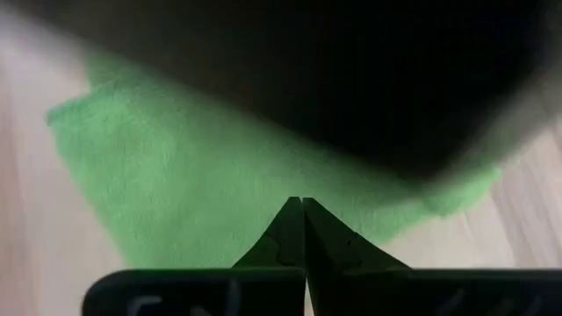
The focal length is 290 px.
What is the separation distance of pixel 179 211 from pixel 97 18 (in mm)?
118

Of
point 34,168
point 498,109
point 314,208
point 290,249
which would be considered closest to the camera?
point 290,249

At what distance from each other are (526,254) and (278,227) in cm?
15.7

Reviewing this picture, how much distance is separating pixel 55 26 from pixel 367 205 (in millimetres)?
198

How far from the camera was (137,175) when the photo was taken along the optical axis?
5.83 inches

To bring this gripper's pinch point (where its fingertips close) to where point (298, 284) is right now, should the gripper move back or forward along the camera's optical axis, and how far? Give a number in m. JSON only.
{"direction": "back", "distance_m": 0.074}

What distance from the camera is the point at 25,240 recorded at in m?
0.136

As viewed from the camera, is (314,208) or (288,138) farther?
(288,138)

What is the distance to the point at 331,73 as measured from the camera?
0.173 meters

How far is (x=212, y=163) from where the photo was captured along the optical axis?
15.4 centimetres

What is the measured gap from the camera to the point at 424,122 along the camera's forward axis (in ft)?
0.549

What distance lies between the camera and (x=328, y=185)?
0.511 ft

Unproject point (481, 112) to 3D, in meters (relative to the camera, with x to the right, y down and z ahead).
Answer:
(0.121, -0.029, 0.168)

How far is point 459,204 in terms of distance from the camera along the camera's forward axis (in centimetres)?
15.5

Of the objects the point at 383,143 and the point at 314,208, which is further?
the point at 383,143

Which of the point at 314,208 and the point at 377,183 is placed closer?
the point at 314,208

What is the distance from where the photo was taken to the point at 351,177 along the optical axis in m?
0.157

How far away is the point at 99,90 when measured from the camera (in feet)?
0.500

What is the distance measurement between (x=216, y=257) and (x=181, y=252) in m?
0.018

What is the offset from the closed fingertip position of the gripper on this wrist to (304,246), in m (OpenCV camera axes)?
(-0.005, 0.002, -0.040)

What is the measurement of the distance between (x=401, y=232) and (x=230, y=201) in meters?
0.093

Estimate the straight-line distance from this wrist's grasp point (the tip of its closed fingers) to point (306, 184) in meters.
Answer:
0.048

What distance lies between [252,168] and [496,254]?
14.0 centimetres

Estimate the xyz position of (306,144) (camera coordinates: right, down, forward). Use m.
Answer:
(0.015, -0.009, 0.160)

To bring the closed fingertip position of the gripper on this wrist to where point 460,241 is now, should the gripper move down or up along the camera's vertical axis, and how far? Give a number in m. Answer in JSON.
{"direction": "down", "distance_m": 0.025}

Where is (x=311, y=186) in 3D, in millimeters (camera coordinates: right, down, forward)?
(17, 14, 156)

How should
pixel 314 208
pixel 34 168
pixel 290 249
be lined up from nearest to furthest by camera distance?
pixel 290 249, pixel 314 208, pixel 34 168
